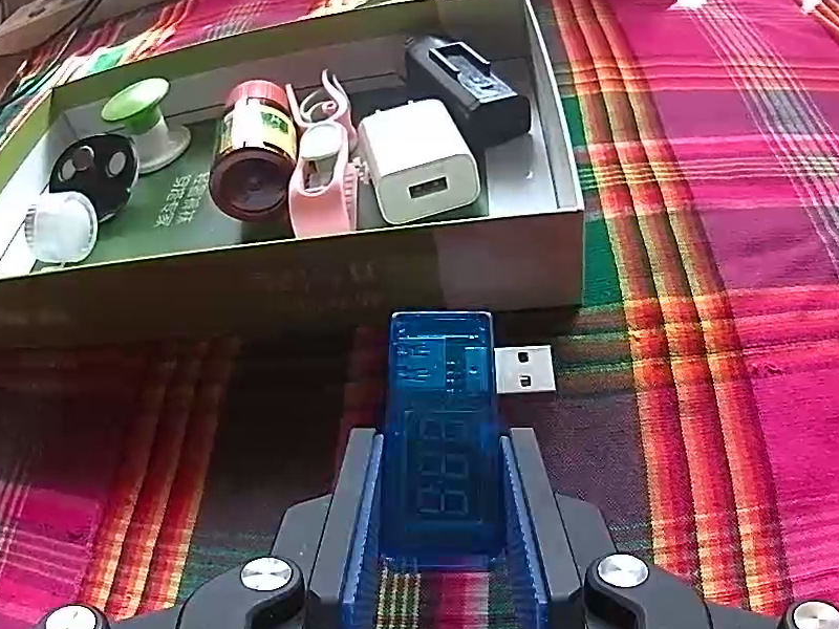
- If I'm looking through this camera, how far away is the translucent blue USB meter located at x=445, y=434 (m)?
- The depth is 0.122 meters.
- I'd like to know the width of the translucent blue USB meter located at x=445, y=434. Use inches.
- Looks like 0.9 inches.
